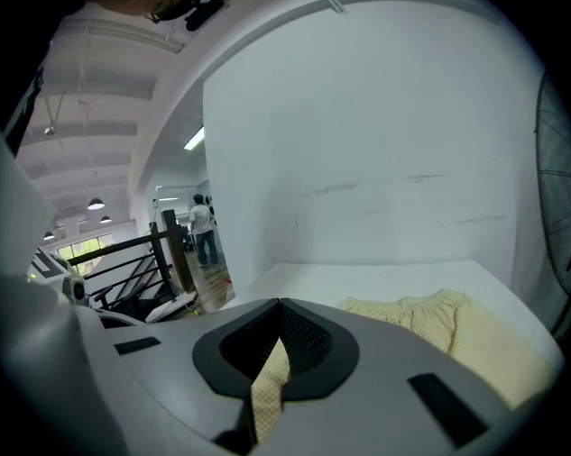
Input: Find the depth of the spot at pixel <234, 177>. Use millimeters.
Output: I'd say 669 millimeters.
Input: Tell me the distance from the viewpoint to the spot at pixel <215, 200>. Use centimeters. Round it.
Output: Depth: 78 centimeters.
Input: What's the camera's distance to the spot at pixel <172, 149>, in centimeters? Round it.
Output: The depth is 305 centimeters.
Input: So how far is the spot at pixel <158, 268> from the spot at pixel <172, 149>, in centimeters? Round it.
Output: Just about 380 centimeters.
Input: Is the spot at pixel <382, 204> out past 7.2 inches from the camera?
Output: yes
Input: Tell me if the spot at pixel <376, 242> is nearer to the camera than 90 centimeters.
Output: yes
